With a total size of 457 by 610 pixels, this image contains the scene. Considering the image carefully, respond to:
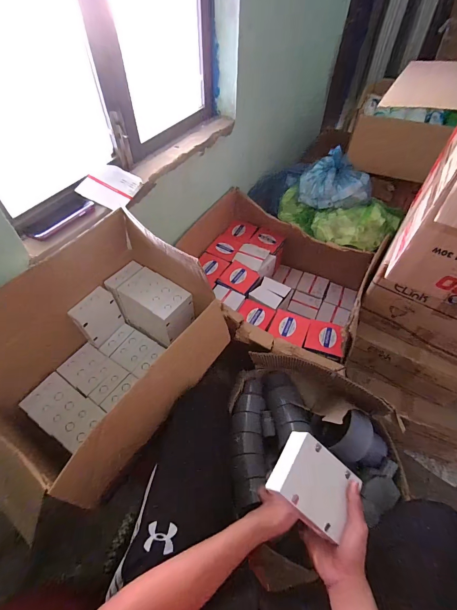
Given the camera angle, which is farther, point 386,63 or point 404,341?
point 386,63

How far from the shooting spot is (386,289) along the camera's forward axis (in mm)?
850

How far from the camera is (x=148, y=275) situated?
0.796 meters

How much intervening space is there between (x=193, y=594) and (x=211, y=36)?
4.318 ft

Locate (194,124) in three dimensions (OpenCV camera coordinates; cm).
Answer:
(-12.0, -63.2, 105.0)

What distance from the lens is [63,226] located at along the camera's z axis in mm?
670

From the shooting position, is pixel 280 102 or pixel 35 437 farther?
pixel 280 102

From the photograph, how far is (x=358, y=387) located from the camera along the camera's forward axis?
28.59 inches

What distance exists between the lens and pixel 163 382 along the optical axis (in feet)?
2.073

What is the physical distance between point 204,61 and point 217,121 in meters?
0.170

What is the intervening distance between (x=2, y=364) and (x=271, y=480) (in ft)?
1.890

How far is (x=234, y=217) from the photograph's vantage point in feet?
4.256

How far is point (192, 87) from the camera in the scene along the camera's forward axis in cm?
98.7

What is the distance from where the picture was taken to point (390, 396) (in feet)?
3.196

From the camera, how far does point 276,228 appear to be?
127.8 cm

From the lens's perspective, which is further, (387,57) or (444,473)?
(387,57)

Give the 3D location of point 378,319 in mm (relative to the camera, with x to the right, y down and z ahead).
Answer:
(452, 43, 905)

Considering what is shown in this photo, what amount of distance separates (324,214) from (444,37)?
1774 mm

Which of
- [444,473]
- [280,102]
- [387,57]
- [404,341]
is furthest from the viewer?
[387,57]

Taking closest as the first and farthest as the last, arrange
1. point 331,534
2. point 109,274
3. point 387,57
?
point 331,534 < point 109,274 < point 387,57

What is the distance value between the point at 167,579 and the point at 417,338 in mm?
832

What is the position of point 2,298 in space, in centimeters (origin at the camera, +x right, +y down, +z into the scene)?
(-42.7, -1.2, 56.9)

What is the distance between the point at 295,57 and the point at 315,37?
13.0cm
